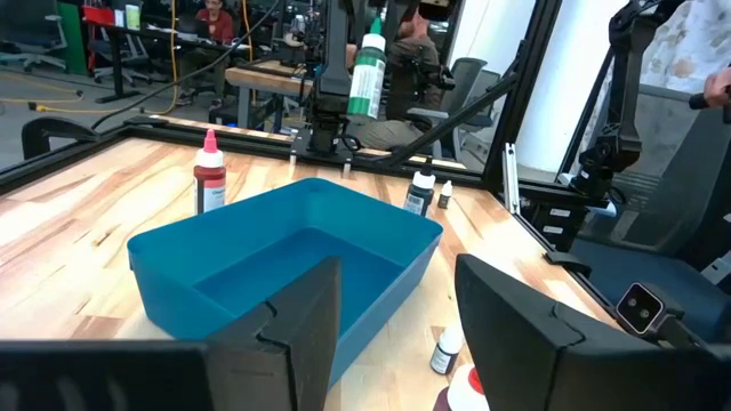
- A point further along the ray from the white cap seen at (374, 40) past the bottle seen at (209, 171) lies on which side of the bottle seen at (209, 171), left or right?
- Left.
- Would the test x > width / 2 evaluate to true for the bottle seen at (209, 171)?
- No.
